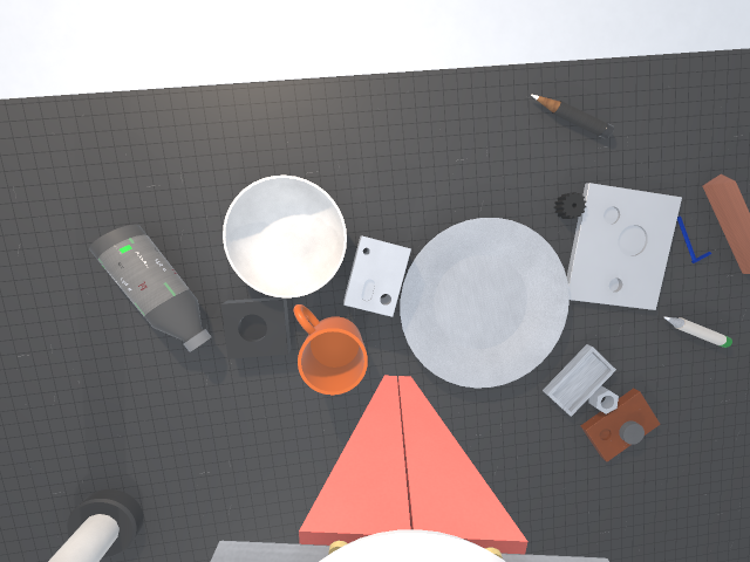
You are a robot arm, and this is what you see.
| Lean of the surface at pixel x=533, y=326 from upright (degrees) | 70° |
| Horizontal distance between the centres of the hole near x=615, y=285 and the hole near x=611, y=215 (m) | 0.10 meters |
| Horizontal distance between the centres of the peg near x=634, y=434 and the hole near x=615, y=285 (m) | 0.23 meters |
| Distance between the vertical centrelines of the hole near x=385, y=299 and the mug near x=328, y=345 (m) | 0.09 meters |
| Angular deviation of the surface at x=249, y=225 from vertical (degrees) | 50° |
